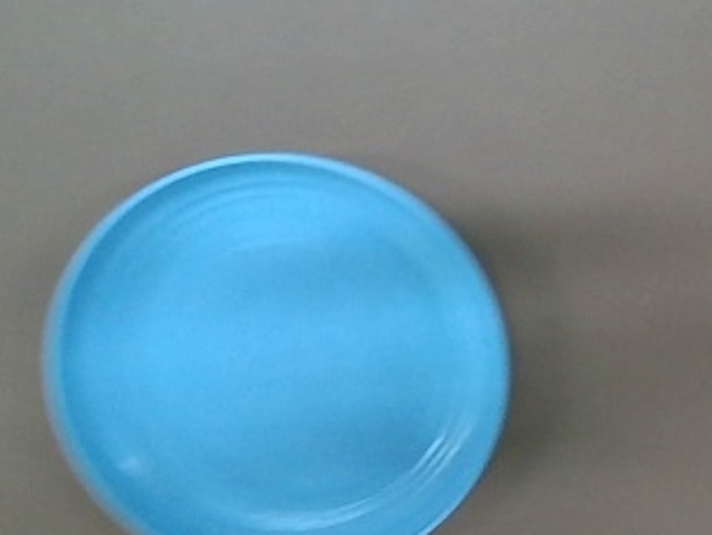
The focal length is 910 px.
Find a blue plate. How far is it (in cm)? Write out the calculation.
Pixel: (278, 349)
Endpoints: (45, 367), (507, 367)
Size in the image = 507 − 45 = 462 px
Actual size ≈ 19.8 cm
Distance = focal length × actual size / size in the image = 910 × 19.8 / 462 = 39.0 cm
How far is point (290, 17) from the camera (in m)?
0.379
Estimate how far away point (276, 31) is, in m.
0.380
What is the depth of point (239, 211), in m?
0.393
